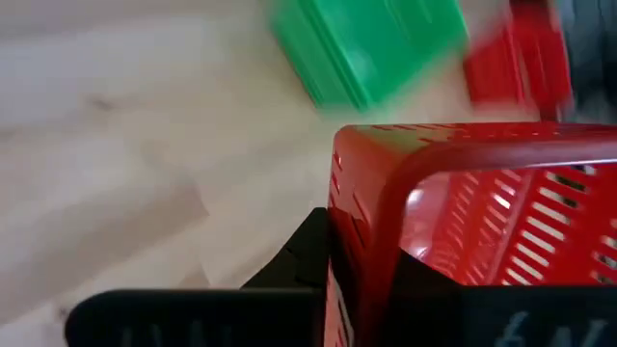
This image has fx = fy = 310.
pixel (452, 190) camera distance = 5.5 inches
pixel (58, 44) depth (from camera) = 7.1 inches
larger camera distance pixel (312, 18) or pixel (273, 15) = pixel (273, 15)
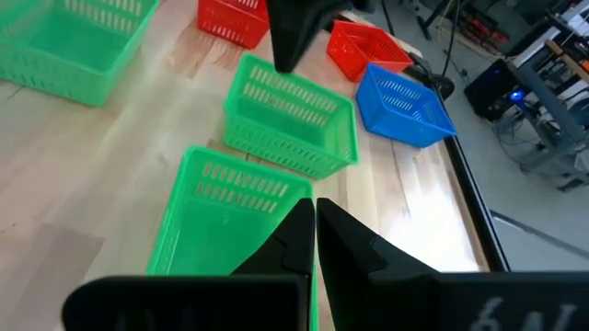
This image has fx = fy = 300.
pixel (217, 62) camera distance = 16.1 inches
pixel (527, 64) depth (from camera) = 125.4 inches
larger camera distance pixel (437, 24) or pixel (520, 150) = pixel (437, 24)
